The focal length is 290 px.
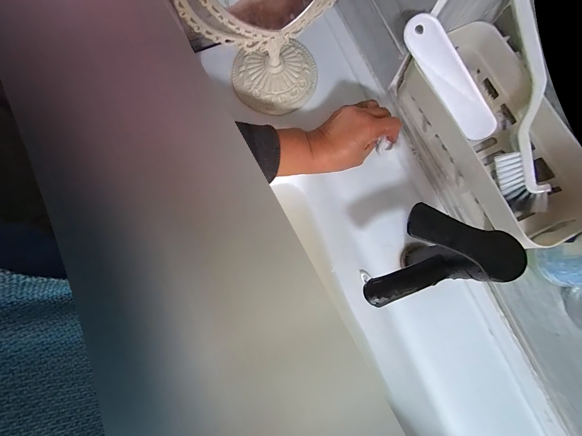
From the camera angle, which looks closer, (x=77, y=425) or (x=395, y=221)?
(x=77, y=425)

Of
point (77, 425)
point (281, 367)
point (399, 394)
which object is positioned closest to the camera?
point (77, 425)

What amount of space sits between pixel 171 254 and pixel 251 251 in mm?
136

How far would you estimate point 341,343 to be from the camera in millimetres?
458

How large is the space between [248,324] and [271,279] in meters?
0.085

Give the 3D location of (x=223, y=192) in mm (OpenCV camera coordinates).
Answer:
(-117, -44, 502)

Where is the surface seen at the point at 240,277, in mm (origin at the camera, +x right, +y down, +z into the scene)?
(-89, 107, 518)

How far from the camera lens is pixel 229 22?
1.003ft

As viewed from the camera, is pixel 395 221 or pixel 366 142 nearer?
pixel 366 142

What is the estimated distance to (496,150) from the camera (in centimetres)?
37.0

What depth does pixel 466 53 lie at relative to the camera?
37.0 cm

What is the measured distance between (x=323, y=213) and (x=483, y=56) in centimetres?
29.8

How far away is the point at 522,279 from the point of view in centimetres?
34.0

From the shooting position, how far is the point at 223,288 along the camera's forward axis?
509 millimetres

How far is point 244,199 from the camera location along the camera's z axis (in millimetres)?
509

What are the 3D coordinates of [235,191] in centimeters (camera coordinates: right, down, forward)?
(-9.7, -4.7, 50.5)

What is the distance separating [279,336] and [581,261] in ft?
1.286

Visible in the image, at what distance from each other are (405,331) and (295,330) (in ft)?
0.568

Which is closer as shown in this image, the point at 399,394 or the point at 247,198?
the point at 399,394

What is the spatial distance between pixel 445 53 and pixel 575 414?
424mm

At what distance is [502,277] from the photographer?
0.770ft

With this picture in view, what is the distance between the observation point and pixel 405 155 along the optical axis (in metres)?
0.411

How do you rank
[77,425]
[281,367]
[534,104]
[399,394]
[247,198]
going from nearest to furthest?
[77,425] < [534,104] < [399,394] < [281,367] < [247,198]
